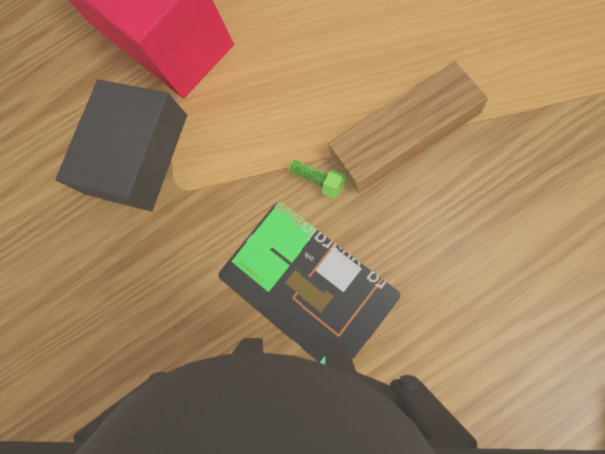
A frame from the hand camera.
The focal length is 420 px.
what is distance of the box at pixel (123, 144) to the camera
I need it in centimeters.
22.8 centimeters
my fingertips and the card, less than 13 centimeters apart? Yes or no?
yes
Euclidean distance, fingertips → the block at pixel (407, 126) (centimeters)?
13.6 centimeters
